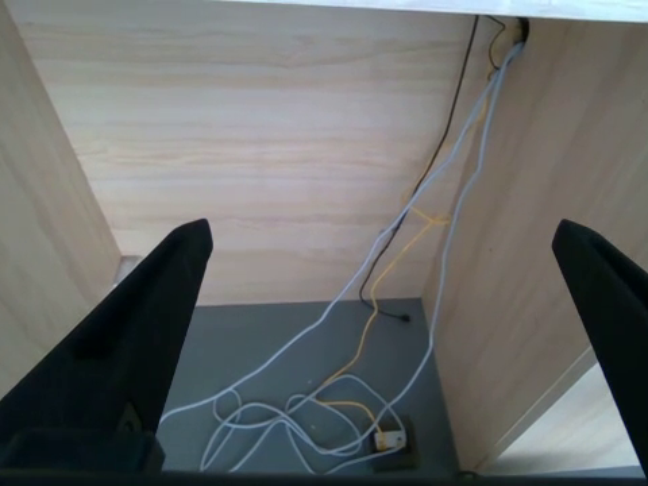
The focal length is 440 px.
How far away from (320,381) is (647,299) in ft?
3.216

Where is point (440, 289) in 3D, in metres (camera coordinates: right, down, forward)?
(0.267, 0.108, 1.019)

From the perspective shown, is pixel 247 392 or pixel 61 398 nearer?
pixel 61 398

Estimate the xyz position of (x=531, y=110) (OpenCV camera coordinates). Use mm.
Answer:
(300, -190, 646)

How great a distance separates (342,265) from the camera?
3.494ft

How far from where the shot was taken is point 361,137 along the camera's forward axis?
2.689 ft

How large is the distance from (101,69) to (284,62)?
269 millimetres

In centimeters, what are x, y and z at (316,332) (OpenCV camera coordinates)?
(-1.4, 21.8, 109.4)

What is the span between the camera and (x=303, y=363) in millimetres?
1048

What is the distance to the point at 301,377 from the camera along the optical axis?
1.029 meters

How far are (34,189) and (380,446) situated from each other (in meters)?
0.774

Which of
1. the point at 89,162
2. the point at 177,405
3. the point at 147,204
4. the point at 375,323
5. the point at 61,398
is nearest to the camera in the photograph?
the point at 61,398

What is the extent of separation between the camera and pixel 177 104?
75.8cm

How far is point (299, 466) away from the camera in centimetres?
95.2

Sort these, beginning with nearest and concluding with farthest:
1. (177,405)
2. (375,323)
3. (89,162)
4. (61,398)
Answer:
(61,398)
(89,162)
(177,405)
(375,323)

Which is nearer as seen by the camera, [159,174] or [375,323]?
[159,174]

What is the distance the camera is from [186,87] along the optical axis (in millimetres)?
738

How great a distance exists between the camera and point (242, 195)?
2.954ft

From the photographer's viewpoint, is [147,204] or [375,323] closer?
[147,204]

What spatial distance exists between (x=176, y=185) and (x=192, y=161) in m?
0.069

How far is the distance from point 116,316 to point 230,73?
0.699m

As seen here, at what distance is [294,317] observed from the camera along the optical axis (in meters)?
1.122

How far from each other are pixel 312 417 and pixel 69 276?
1.787 feet
